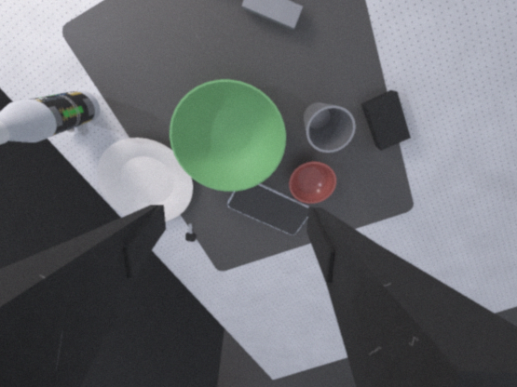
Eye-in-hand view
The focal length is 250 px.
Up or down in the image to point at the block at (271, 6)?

Up, in its own frame.

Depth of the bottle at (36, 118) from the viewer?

The camera is 31.4 centimeters from the bottle at (36, 118).

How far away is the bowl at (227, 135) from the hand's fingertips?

Estimated at 32.3 centimeters.

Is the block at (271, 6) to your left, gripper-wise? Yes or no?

no

